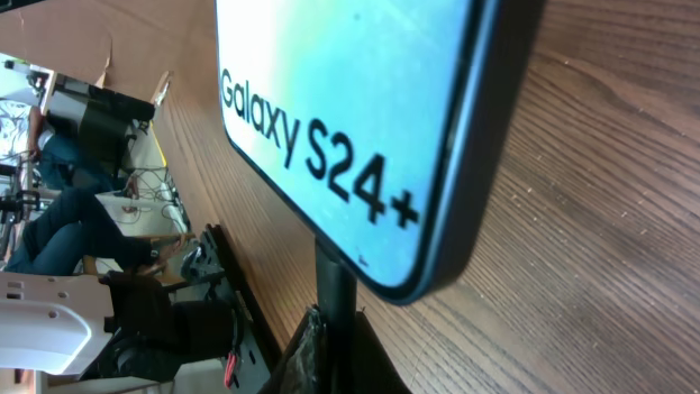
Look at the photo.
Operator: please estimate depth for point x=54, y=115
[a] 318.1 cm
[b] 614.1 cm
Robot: a
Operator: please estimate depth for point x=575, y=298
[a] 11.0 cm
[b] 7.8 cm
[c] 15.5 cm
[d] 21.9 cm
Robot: d
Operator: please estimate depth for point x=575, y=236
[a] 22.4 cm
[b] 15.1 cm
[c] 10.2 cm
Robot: a
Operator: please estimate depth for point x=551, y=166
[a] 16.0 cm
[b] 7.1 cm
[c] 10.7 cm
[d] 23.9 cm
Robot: d
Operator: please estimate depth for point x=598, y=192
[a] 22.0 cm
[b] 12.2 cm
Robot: a
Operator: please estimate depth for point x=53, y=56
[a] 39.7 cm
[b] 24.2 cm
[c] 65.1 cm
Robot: c
